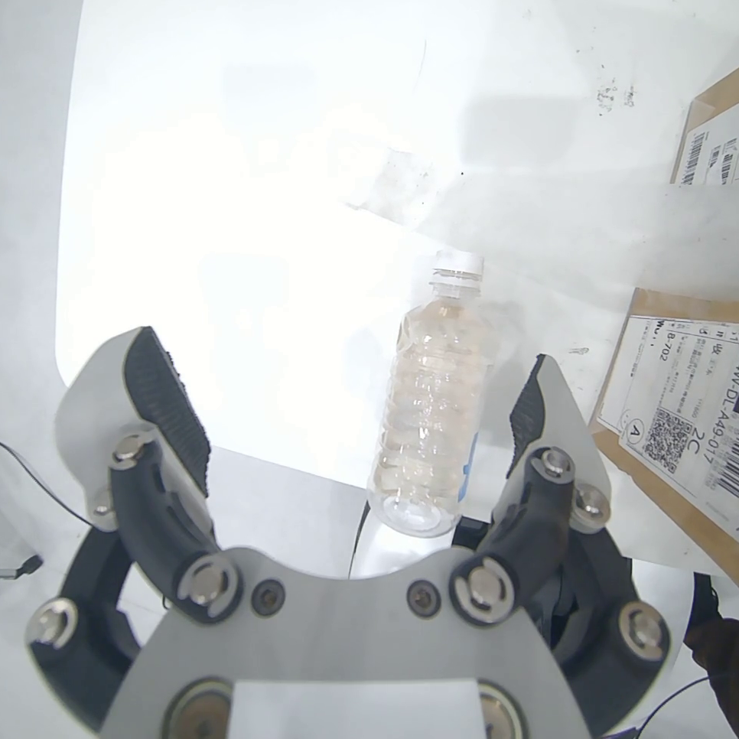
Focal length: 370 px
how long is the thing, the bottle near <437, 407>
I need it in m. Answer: 0.180 meters
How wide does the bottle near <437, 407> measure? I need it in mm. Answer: 61 millimeters
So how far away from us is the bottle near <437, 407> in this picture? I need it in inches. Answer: 8.7 inches
